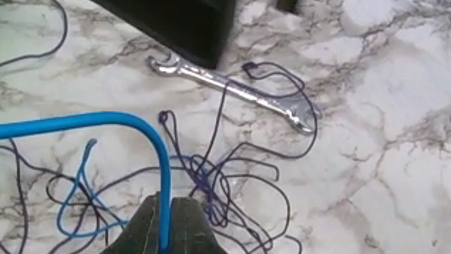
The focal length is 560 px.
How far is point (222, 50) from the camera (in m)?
0.170
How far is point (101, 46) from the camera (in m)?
0.398
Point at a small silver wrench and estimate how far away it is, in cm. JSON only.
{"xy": [293, 106], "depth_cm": 45.2}
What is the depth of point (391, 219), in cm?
45.7
